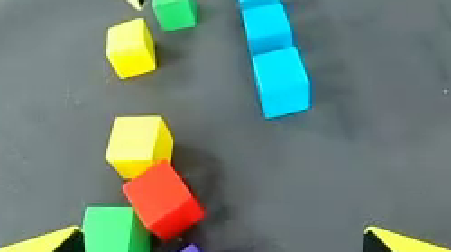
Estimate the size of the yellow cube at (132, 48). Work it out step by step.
Real size ≈ 3.5 cm
Opposite edges: (107, 57), (152, 42)
Size in the image = √((152 - 107)² + (57 - 42)²) = 47 px
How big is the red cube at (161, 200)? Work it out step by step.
Real size ≈ 3.9 cm
Opposite edges: (142, 173), (183, 230)
Size in the image = √((183 - 142)² + (230 - 173)²) = 70 px
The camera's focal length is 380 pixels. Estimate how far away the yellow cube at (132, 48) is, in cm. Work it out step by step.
Depth = focal length × real size / size in the image = 380 × 3.5 / 47 = 28.3 cm
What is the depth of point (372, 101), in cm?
24.2
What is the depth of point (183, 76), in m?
0.282
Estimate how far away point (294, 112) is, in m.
0.247
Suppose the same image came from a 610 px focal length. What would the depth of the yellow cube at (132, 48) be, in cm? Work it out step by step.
Depth = focal length × real size / size in the image = 610 × 3.5 / 47 = 45.4 cm
